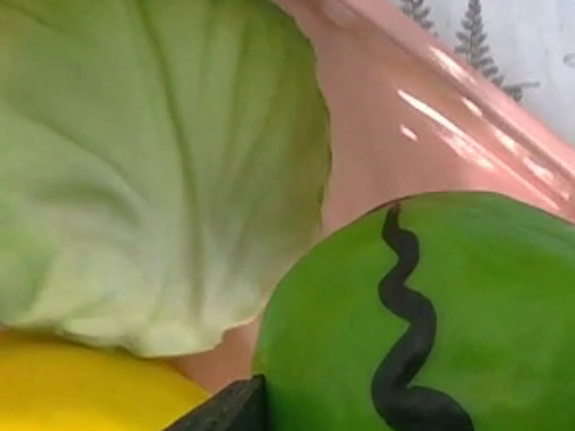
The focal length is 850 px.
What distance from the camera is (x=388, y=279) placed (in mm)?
133

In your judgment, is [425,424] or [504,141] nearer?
[425,424]

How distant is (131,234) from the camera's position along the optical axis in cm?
18.8

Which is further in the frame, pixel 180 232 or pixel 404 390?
pixel 180 232

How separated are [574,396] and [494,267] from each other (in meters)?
0.023

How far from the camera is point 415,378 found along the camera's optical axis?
12.3 cm

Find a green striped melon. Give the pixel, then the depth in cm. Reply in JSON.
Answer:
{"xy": [459, 386], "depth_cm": 12.1}

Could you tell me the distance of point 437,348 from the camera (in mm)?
123

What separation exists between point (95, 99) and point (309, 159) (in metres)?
0.050

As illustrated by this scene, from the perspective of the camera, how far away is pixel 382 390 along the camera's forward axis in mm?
125

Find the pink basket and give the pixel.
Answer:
[479, 139]

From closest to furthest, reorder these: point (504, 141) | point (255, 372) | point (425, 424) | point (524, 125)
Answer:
point (425, 424), point (255, 372), point (524, 125), point (504, 141)

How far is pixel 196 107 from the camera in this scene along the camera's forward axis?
0.624 feet

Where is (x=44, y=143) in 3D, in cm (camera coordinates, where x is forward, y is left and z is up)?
(18.7, 4.7, 1.4)

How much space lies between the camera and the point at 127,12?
194mm

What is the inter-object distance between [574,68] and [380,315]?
6.55 inches

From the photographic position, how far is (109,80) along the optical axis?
0.189 metres

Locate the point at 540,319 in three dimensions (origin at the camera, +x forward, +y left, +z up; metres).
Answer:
(0.124, -0.038, -0.016)

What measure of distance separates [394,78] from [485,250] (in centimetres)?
13.8
